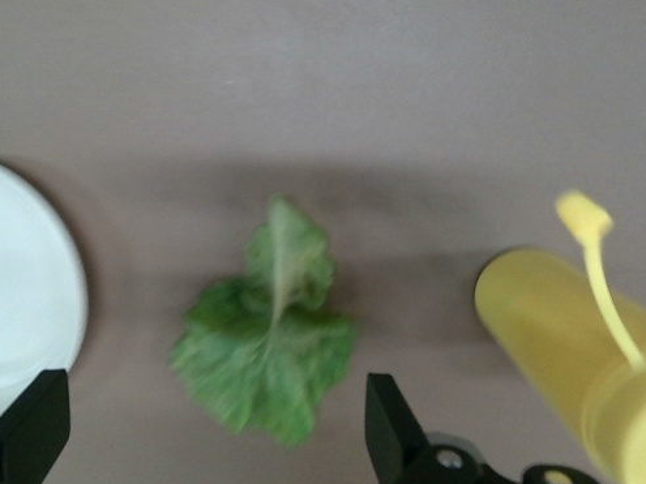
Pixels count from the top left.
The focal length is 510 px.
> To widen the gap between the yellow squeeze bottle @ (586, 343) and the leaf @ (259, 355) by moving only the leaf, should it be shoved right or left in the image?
left
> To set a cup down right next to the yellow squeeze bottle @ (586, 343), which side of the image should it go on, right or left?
right
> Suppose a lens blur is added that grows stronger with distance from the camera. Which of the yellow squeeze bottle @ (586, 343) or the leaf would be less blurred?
the yellow squeeze bottle
